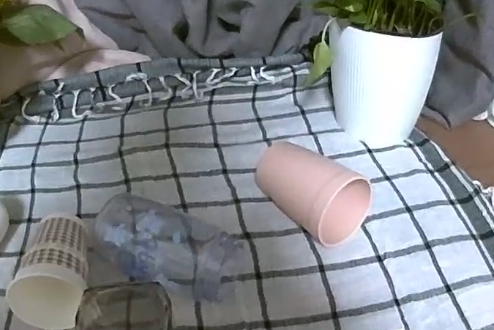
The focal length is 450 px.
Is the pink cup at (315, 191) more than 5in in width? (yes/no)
no
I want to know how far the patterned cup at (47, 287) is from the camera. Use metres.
0.360m
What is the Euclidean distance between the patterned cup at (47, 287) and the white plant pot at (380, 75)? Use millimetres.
416mm
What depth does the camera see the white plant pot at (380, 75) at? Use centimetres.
46.9cm
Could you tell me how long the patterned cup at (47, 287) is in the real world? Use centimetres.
10.8cm
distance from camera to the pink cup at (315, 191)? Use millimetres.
399mm
